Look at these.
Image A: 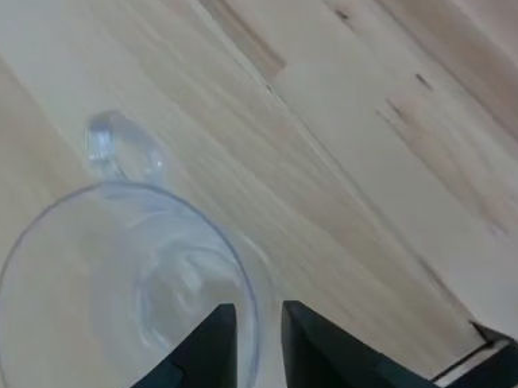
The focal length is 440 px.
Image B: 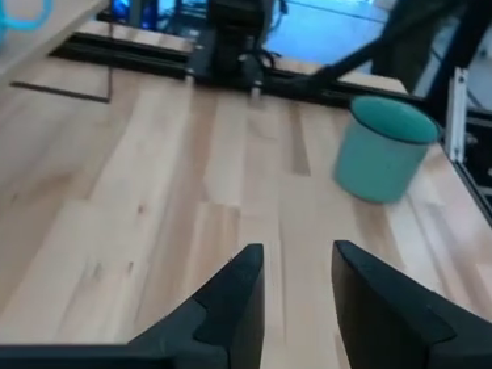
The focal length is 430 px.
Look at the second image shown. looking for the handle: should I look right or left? Left
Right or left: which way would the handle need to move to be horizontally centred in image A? Right
